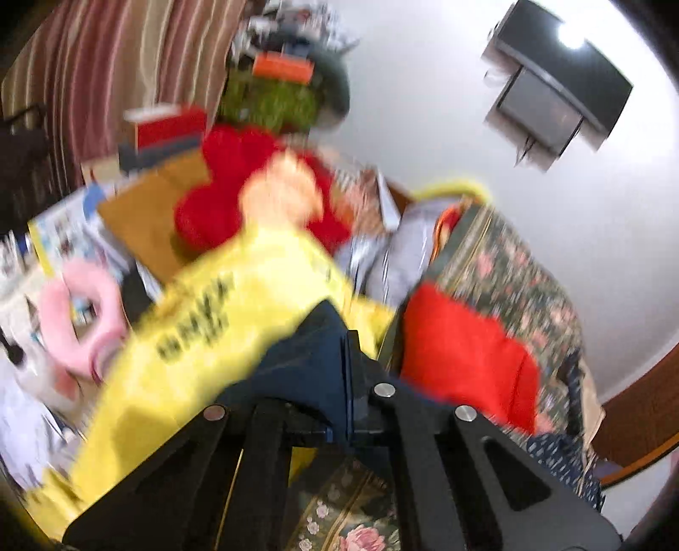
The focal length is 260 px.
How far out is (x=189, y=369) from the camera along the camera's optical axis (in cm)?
16.7

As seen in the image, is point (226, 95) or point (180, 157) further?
point (226, 95)

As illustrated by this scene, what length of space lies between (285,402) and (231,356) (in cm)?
13.8

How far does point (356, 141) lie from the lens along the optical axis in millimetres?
1382

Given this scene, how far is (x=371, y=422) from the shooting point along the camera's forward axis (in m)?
0.069

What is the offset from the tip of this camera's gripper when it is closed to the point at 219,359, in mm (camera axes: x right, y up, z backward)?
(-97, -34, -56)

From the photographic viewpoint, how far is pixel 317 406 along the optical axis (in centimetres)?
7.5

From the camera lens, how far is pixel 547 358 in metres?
0.426

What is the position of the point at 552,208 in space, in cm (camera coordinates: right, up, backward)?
(111.0, 34.2, -99.8)

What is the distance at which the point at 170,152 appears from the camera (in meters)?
0.583

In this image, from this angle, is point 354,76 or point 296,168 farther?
point 354,76

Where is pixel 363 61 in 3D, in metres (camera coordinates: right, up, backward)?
(0.127, 1.184, -1.093)

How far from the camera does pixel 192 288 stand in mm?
228

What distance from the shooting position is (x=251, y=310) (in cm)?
23.0

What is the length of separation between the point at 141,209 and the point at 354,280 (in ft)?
1.307

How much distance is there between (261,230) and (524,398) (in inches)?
15.94

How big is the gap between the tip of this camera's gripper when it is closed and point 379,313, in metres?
0.247

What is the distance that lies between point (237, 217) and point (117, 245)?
0.744 ft

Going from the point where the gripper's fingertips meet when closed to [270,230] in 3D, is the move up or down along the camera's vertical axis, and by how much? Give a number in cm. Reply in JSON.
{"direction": "up", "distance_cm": 8.7}

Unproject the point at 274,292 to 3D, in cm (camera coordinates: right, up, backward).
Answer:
(-6.4, -1.9, -24.9)

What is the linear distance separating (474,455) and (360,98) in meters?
1.573

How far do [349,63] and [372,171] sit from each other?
0.915 metres

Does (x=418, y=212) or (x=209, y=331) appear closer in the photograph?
(x=209, y=331)

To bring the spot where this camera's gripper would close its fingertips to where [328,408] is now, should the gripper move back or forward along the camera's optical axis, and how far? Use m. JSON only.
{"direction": "back", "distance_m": 0.056}

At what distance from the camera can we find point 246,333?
0.212 meters

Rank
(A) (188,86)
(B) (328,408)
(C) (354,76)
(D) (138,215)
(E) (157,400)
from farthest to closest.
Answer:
1. (C) (354,76)
2. (A) (188,86)
3. (D) (138,215)
4. (E) (157,400)
5. (B) (328,408)

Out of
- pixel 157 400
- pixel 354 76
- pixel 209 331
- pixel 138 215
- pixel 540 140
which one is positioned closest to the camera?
pixel 157 400
